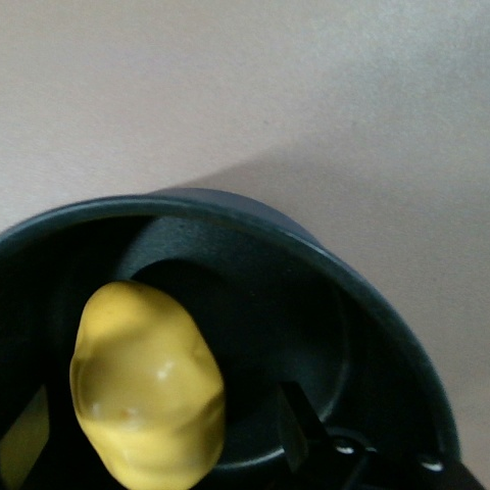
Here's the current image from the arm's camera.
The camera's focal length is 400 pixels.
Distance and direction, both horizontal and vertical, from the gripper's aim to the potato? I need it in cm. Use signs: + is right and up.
[-0.5, +0.9]
